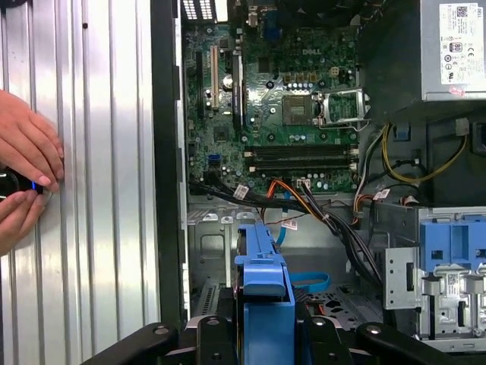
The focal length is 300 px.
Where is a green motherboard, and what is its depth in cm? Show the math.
Location: (284, 137)
Opposite edges: (271, 40), (271, 177)
Apparent size = 177 − 40 = 137 px
Actual size ≈ 19.7 cm
Depth = focal length × actual size ÷ apparent size = 300 × 19.7 ÷ 137 = 43.1 cm
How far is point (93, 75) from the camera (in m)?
0.448
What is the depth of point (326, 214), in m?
0.384
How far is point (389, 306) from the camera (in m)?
0.294
